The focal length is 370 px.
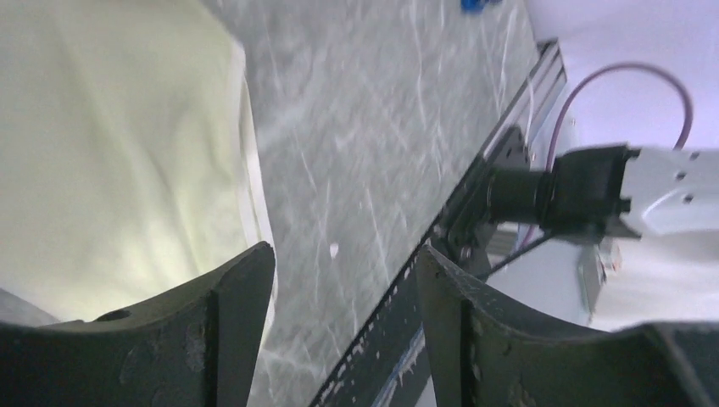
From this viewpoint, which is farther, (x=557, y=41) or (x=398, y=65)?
(x=557, y=41)

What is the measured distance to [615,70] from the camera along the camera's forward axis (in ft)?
1.72

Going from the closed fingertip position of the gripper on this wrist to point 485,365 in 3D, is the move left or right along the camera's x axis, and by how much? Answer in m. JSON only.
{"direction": "right", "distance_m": 0.030}

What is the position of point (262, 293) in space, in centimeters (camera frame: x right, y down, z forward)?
(-3.4, 3.2, 13.1)

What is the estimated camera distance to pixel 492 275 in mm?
455

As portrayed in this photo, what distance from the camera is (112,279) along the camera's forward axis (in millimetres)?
185

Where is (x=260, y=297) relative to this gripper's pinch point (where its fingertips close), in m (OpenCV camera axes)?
(-0.028, 0.015, -0.021)

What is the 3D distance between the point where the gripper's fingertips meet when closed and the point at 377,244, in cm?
16.9

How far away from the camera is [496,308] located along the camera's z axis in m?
0.08

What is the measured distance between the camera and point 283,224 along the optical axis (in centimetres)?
25.2

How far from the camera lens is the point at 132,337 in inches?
2.24

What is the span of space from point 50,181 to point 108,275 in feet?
0.17

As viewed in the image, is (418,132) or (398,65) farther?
(418,132)

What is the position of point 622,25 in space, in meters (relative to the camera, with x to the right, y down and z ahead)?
(0.352, -0.239, 0.481)

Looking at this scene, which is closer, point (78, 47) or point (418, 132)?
point (78, 47)

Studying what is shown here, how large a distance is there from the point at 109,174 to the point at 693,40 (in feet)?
2.07

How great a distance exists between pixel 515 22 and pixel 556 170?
0.22 metres

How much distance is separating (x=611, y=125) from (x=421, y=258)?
0.61 metres

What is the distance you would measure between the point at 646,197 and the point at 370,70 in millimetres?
244

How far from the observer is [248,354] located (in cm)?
11.6

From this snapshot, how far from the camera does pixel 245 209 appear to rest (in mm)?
229

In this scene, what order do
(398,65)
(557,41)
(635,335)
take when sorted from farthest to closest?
(557,41) → (398,65) → (635,335)

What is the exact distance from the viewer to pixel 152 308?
8.1 centimetres

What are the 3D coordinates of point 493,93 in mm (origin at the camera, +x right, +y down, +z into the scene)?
(161, -133, 433)

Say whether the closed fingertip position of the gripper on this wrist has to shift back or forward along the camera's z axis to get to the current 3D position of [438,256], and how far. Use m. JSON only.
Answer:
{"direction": "back", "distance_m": 0.025}

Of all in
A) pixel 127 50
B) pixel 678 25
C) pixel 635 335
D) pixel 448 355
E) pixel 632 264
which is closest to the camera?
pixel 635 335

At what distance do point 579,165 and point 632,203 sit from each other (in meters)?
0.06
